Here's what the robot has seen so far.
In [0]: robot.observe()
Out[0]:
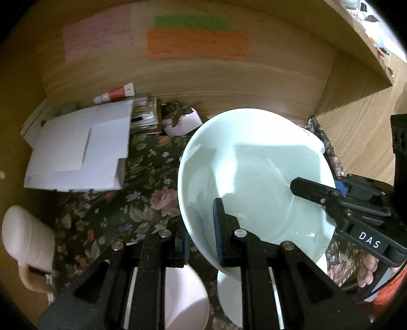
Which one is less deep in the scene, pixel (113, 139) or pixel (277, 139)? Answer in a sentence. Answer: Of pixel (113, 139) and pixel (277, 139), the lower depth value goes to pixel (277, 139).
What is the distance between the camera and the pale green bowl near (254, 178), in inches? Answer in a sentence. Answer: The estimated depth of the pale green bowl near (254, 178) from the camera is 5.9 inches.
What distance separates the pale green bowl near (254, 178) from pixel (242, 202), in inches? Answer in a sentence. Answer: The segment joining the pale green bowl near (254, 178) and pixel (242, 202) has a length of 1.1 inches.
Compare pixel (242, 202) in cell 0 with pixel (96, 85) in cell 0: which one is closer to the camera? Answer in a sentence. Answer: When pixel (242, 202) in cell 0 and pixel (96, 85) in cell 0 are compared by distance to the camera, the closer is pixel (242, 202) in cell 0.
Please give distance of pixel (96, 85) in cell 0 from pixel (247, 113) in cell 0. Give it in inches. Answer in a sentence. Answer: The real-world distance between pixel (96, 85) in cell 0 and pixel (247, 113) in cell 0 is approximately 11.9 inches.
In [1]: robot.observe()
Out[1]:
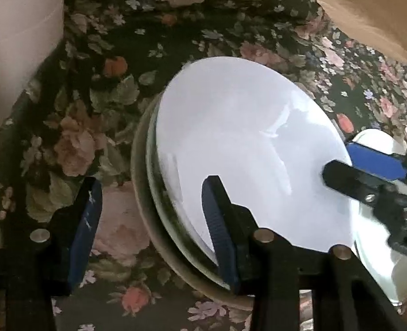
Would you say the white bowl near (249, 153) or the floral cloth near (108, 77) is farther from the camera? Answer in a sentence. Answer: Looking at the white bowl near (249, 153) and the floral cloth near (108, 77), the one further back is the floral cloth.
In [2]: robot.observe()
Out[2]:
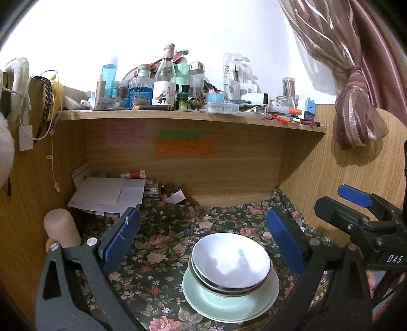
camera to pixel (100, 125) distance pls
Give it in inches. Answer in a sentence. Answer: The z-distance from the camera to pixel (100, 125) is 17.1 inches.
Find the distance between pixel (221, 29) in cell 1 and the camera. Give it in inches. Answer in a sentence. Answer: Measured from the camera, pixel (221, 29) in cell 1 is 11.4 inches away.
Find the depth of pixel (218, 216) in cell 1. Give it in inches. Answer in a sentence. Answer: Measured from the camera, pixel (218, 216) in cell 1 is 3.9 inches away.
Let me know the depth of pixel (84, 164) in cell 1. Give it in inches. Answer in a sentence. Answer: Pixel (84, 164) in cell 1 lies at roughly 7.2 inches from the camera.
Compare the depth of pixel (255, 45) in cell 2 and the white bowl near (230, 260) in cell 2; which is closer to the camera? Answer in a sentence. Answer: Of pixel (255, 45) in cell 2 and the white bowl near (230, 260) in cell 2, the lower depth value goes to the white bowl near (230, 260) in cell 2.
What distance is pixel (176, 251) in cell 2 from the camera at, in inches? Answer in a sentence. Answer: Measured from the camera, pixel (176, 251) in cell 2 is 14.1 inches away.
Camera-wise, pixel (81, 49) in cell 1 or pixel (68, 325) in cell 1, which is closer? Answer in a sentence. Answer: Of pixel (81, 49) in cell 1 and pixel (68, 325) in cell 1, the lower depth value goes to pixel (68, 325) in cell 1.
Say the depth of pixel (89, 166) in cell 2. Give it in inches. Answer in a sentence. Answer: Pixel (89, 166) in cell 2 sits 17.9 inches from the camera.
